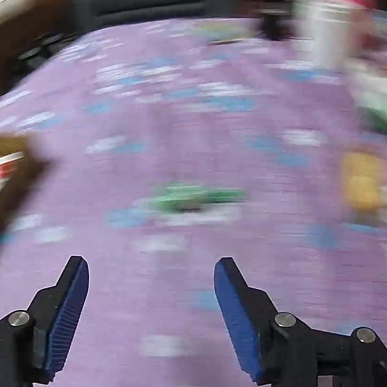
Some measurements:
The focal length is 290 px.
Camera-to-small green candy seen at x=192, y=197 range? Answer: 0.250 m
Find how much deeper point x=210, y=62 is than the yellow packet seen at x=361, y=183 in this image. Answer: 0.198 m
From this vantage point, how far off is point x=352, y=342? Answer: 0.068 m
What's the camera depth reading for point x=100, y=252? Answer: 0.223 m
How far does the small green candy seen at x=192, y=197 sit from the yellow packet seen at x=361, y=183? Answer: 0.154 m
Point x=243, y=131 is it farther from camera than point x=55, y=308? True or false? Answer: True
Tell me the distance between the camera and point x=254, y=29. Answer: 0.510 m
If you measured straight from point x=352, y=342 to point x=254, y=29 with a ruler, what would you get? Answer: 0.583 m
